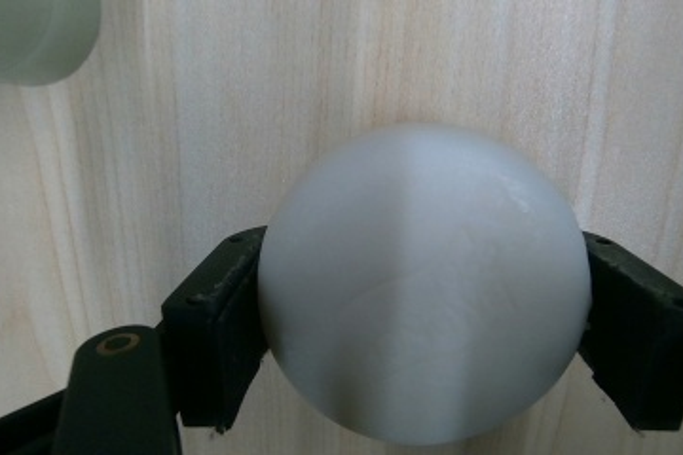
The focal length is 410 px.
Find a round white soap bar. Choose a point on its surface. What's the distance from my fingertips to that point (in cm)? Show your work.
Where the fingertips would meet: pixel (412, 255), depth ~ 11.4 cm
Round white soap bar: pixel (425, 270), depth ~ 6.9 cm
Forward = object depth - fingertip depth = 6.9 - 11.4 = -4.5 cm
Right of the fingertips ~ -0.2 cm
Down from the fingertips ~ 0.0 cm
Distance = sqrt(forward**2 + right**2 + down**2) = sqrt((-4.5)**2 + (-0.2)**2 + 0.0**2) = 4.5 cm
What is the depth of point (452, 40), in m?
0.100
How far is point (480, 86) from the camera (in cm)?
10.3
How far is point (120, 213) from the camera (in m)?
0.113
